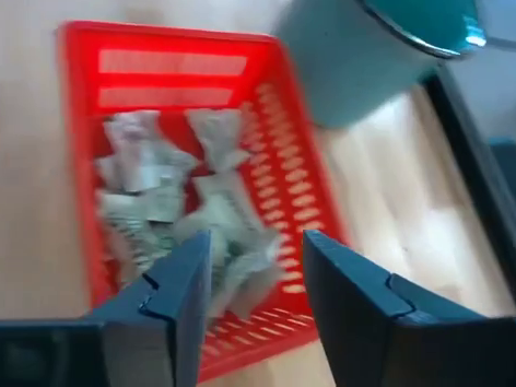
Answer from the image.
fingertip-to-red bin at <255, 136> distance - 116 millimetres
